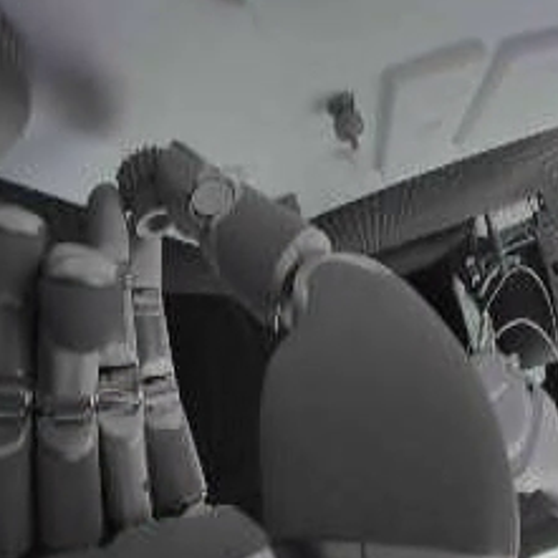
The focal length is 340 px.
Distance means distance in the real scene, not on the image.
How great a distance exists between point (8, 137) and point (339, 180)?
0.721 ft

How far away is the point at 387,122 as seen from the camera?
18.0 cm

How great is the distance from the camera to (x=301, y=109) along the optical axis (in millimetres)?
154

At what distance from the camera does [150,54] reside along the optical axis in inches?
3.73

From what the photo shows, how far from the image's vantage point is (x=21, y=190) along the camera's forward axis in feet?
0.422

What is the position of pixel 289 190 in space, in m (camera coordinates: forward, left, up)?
(0.244, -0.008, 0.051)

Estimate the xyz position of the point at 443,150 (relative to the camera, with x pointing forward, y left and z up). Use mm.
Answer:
(250, -129, 80)

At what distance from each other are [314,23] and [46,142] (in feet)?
0.340

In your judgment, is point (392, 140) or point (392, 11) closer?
point (392, 11)

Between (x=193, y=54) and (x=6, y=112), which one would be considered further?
(x=193, y=54)

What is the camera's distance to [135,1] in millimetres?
76

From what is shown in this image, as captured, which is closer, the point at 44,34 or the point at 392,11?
the point at 44,34

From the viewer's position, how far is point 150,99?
0.114 meters

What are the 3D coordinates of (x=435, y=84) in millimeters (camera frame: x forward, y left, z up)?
(152, -78, 75)

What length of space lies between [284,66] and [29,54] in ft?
0.290

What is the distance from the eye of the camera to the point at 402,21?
11.3 centimetres

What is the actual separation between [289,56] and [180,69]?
4.0cm

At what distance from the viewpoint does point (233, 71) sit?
11.7 centimetres

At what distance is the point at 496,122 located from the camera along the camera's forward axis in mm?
224

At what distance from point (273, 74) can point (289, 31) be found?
21 millimetres

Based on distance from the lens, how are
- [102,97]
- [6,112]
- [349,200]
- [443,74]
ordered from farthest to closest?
[349,200] → [443,74] → [102,97] → [6,112]

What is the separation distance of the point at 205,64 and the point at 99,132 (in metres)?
0.047

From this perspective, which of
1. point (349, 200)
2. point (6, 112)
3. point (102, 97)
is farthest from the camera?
point (349, 200)
